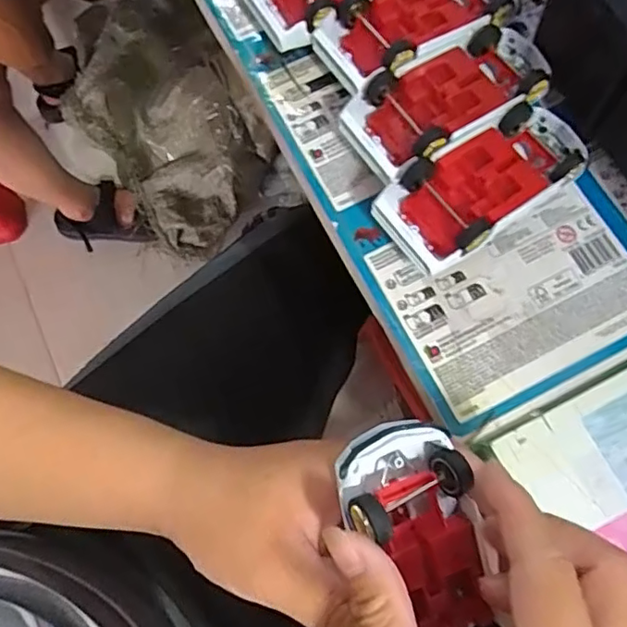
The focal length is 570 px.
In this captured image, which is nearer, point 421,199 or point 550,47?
point 421,199

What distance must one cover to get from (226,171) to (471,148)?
73.6cm

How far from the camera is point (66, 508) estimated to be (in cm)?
28.1

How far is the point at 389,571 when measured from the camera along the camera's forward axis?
0.654 ft

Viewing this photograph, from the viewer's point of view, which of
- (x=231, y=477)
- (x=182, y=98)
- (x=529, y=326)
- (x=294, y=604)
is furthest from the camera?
(x=182, y=98)

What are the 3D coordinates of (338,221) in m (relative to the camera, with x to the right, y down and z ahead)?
(0.015, -0.056, 0.342)

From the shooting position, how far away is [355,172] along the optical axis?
1.141ft

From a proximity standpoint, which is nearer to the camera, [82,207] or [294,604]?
[294,604]

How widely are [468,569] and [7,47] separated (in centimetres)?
70.3

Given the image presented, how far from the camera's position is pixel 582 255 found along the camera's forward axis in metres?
0.33

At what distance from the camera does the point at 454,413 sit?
1.004ft

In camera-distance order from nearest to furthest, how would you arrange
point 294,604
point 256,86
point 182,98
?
point 294,604
point 256,86
point 182,98

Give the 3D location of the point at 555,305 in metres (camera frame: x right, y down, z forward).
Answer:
(0.136, -0.004, 0.319)

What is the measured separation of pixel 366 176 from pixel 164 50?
846mm

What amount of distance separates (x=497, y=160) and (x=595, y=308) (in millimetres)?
99

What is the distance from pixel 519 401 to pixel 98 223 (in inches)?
38.87

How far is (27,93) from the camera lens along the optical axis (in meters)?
1.15

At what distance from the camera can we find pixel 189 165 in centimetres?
102.0

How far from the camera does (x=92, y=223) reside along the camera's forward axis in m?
1.10

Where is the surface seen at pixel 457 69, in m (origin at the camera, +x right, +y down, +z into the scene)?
(0.084, -0.143, 0.331)

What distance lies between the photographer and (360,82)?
0.33 m

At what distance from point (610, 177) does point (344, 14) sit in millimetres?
188

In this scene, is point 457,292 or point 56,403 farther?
point 457,292
